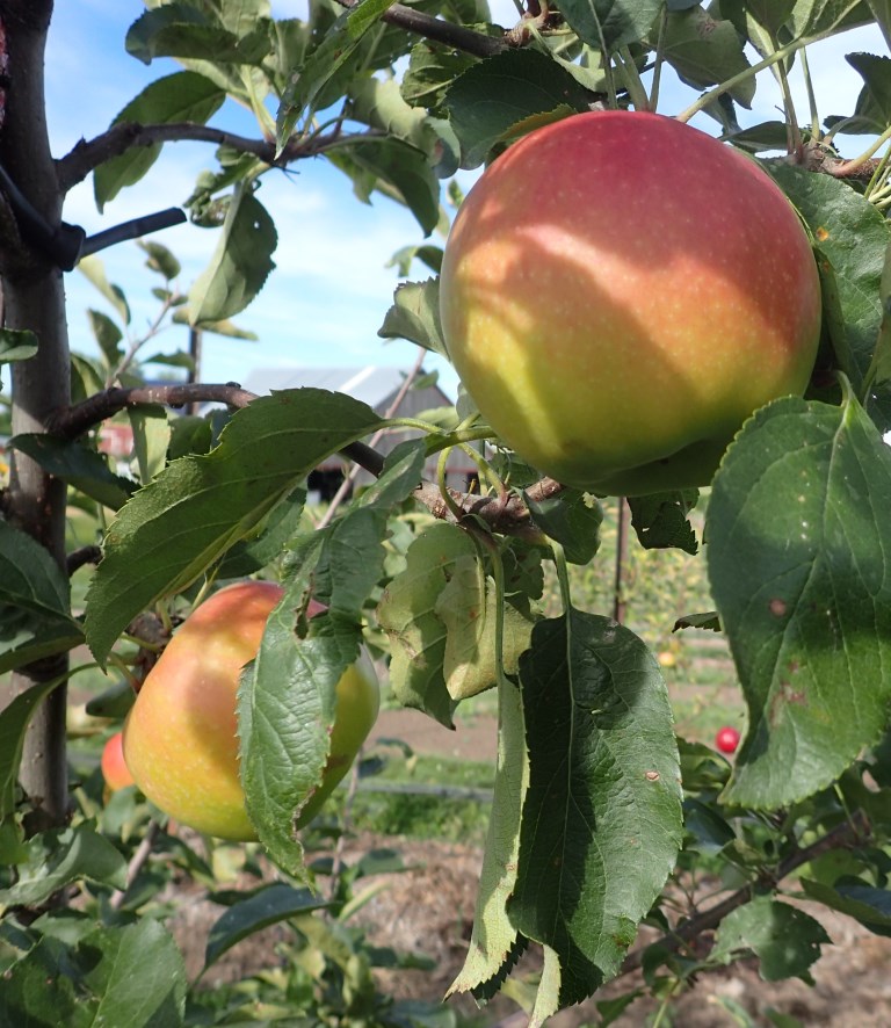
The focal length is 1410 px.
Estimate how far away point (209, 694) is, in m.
0.410
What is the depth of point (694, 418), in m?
0.314
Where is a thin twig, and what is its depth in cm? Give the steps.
Position in the image: (356, 451)
Endpoints: (53, 413), (562, 490)
Span in pixels = √((562 − 53)² + (490 − 413)²) = 515 px
Real span ≈ 14.6 cm
Depth = focal length × real span ÷ span in pixels = 1410 × 14.6 ÷ 515 = 40.0 cm
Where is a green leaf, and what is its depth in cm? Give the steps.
Position in the image: (595, 797)
Endpoints: (585, 996), (599, 616)
Span in pixels = √((599 − 585)² + (996 − 616)²) = 380 px
Real span ≈ 8.8 cm
Depth = focal length × real span ÷ span in pixels = 1410 × 8.8 ÷ 380 = 32.7 cm
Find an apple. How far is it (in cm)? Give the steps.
Position in the image: (628, 298)
Endpoints: (555, 124), (704, 483)
Span in pixels = √((704 − 555)² + (483 − 124)²) = 389 px
Real span ≈ 8.7 cm
Depth = focal length × real span ÷ span in pixels = 1410 × 8.7 ÷ 389 = 31.5 cm
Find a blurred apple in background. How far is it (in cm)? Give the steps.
Position in the image: (208, 716)
Endpoints: (154, 802), (314, 602)
Span in pixels = √((314 − 154)² + (802 − 602)²) = 256 px
Real span ≈ 7.5 cm
Depth = focal length × real span ÷ span in pixels = 1410 × 7.5 ÷ 256 = 41.3 cm
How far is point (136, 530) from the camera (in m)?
0.338
